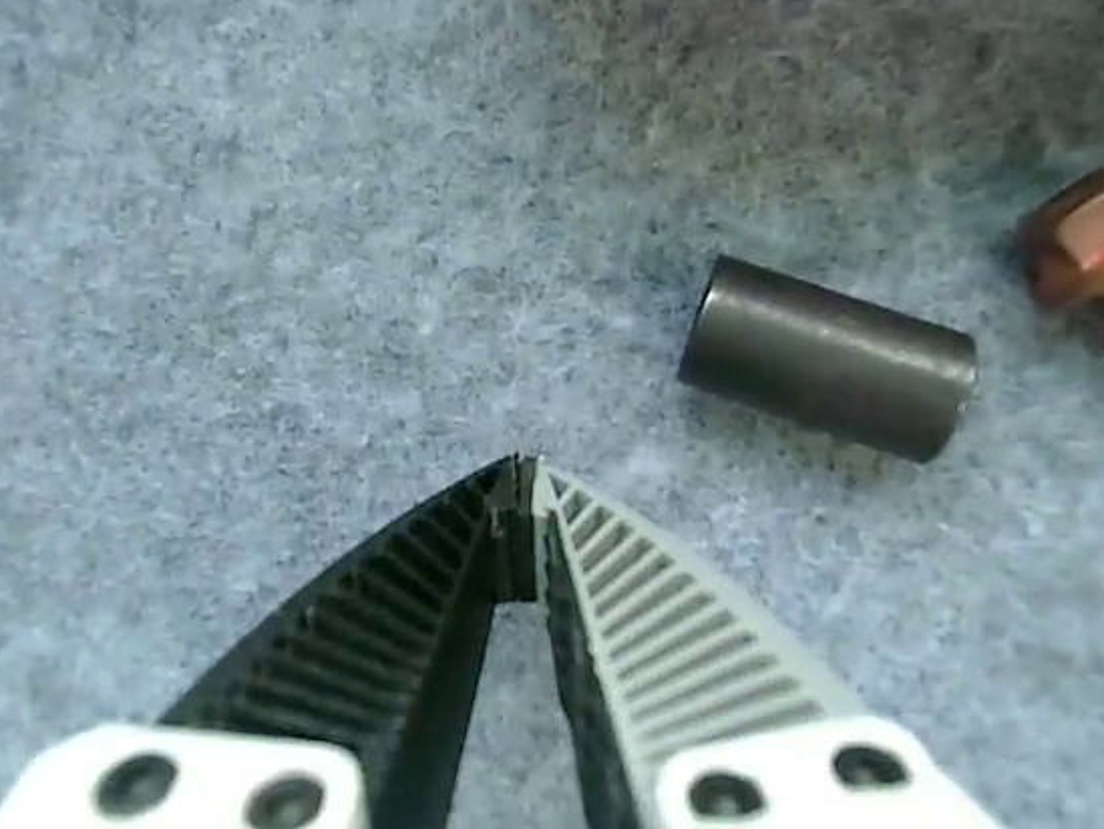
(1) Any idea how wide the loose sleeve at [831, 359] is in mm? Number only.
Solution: 16
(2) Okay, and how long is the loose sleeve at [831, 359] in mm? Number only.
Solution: 31
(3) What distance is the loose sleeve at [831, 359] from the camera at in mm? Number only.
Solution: 104
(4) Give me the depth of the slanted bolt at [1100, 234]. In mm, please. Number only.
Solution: 100
